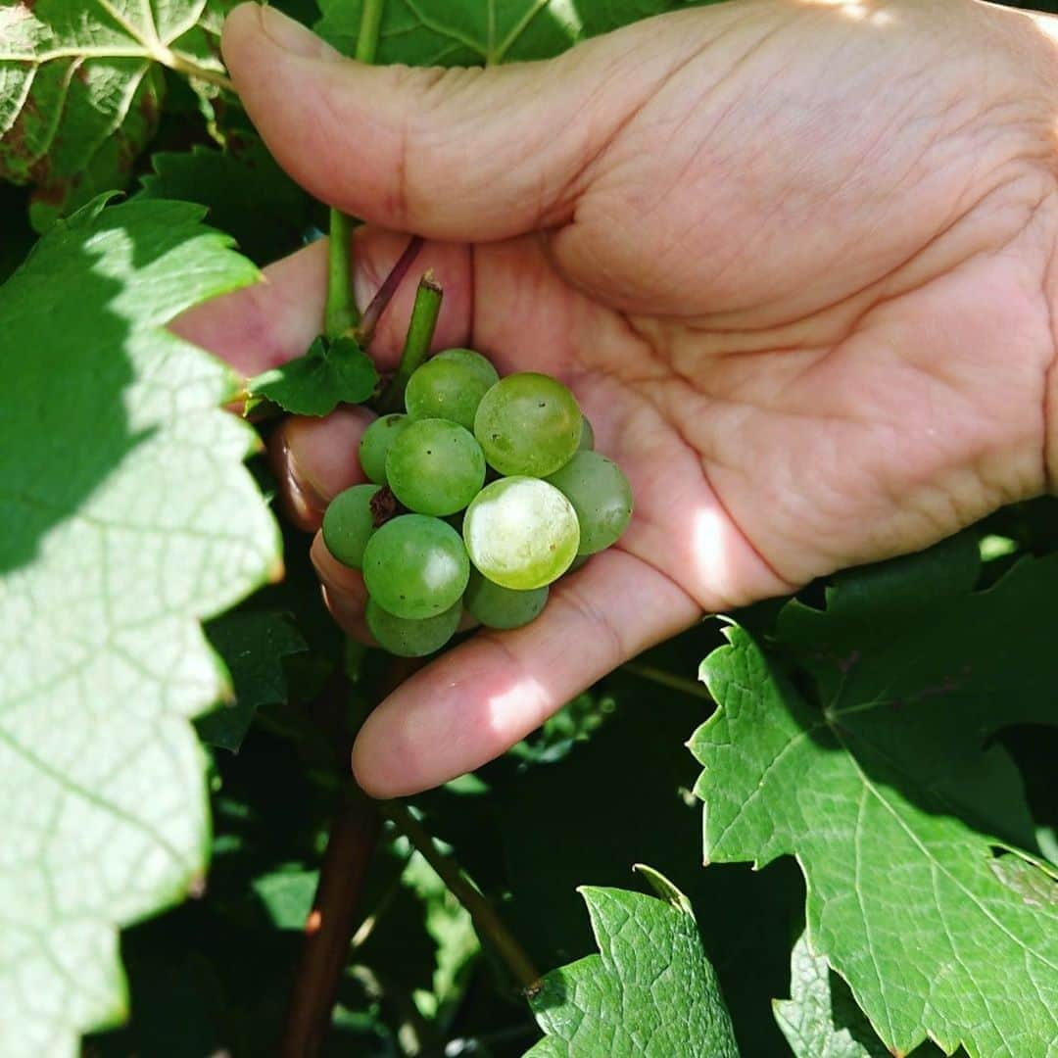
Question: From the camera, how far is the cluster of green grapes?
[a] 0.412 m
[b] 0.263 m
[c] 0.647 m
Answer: b

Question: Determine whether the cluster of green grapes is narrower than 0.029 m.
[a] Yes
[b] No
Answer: b

